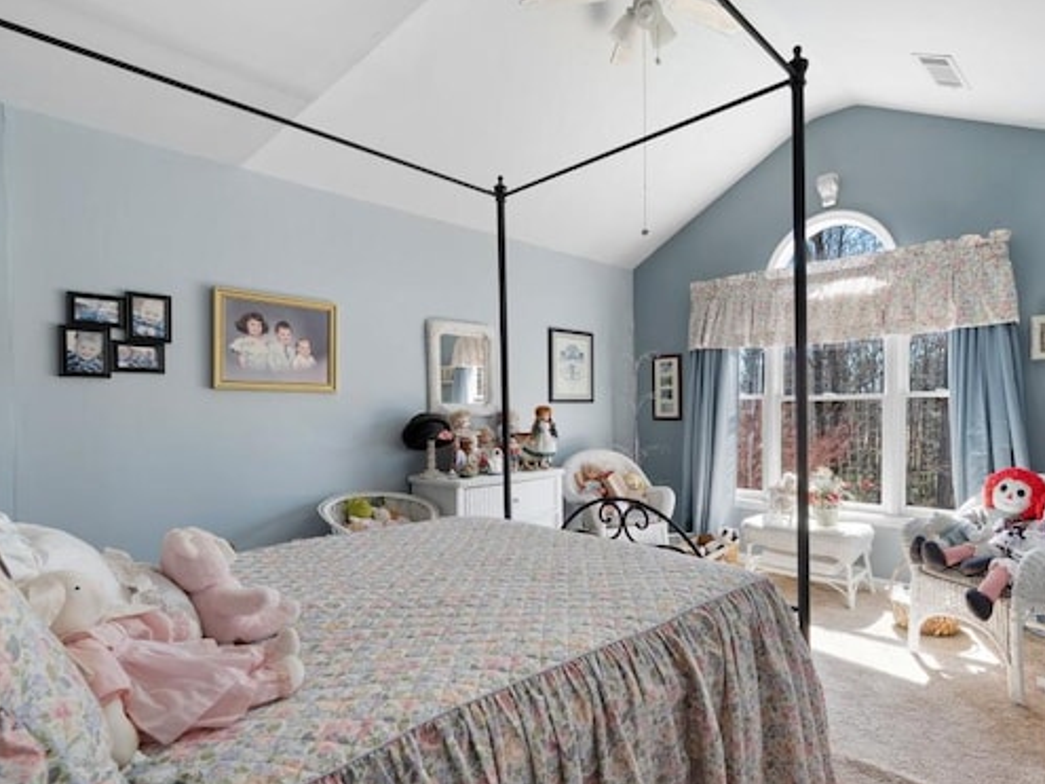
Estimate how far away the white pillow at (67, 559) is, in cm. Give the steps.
Edges: (17, 524), (127, 602)
Actual size ≈ 26.9 cm
Size in the image = sqrt((127 - 17)^2 + (602 - 524)^2) = 135 px
Focal length ≈ 620 px
Distance = focal length * actual size / size in the image = 620 * 26.9 / 135 = 123.5 cm
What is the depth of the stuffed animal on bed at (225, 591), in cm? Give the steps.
Edges: (166, 534), (278, 635)
Actual size ≈ 32.9 cm
Size in the image = sqrt((278 - 166)^2 + (635 - 534)^2) = 151 px
Distance = focal length * actual size / size in the image = 620 * 32.9 / 151 = 135.1 cm
